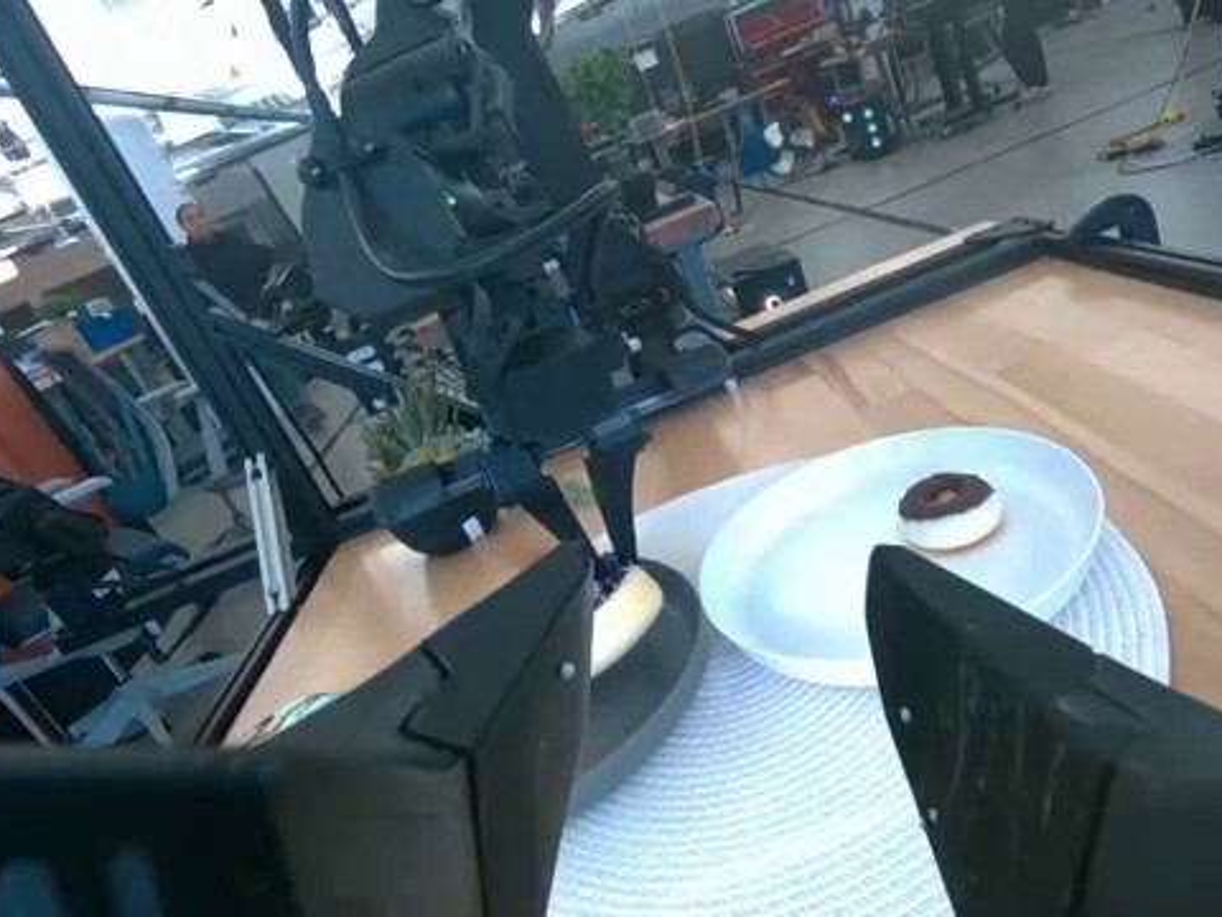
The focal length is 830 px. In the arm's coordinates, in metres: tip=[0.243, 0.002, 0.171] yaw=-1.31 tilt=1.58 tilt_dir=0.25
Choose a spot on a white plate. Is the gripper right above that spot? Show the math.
White plate: pixel (782, 569)
Spot straight below the gripper: below the picture
Offset right in the picture ≈ -0.007 m
Offset up in the picture ≈ 0.301 m
Picture right, in the arm's axes = (cos(yaw), sin(yaw)) = (cos(-1.31), sin(-1.31)) = (0.258, -0.966)
Picture up, in the arm's axes = (-sin(yaw), cos(yaw)) = (0.966, 0.258)
Move = offset right × picture right + offset up × picture up = -0.007 × (0.258, -0.966) + 0.301 × (0.966, 0.258) = (0.289, 0.084) m
New position = tip + move = (0.243, 0.002) + (0.289, 0.084) = (0.532, 0.086) m
Distance to move = √(0.289² + 0.084²) = 0.301 m
Lined up (within 0.02 m)? 0.301 ≥ 0.02, so no
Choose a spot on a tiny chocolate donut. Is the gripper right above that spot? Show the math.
Tiny chocolate donut: pixel (943, 495)
Spot straight below the gripper: below the picture
Offset right in the picture ≈ 0.082 m
Offset up in the picture ≈ 0.283 m
Picture right, in the arm's axes = (cos(yaw), sin(yaw)) = (cos(-1.31), sin(-1.31)) = (0.258, -0.966)
Picture up, in the arm's axes = (-sin(yaw), cos(yaw)) = (0.966, 0.258)
Move = offset right × picture right + offset up × picture up = 0.082 × (0.258, -0.966) + 0.283 × (0.966, 0.258) = (0.295, -0.006) m
New position = tip + move = (0.243, 0.002) + (0.295, -0.006) = (0.538, -0.004) m
Distance to move = √(0.295² + (-0.006)²) = 0.295 m
Lined up (within 0.02 m)? 0.295 ≥ 0.02, so no
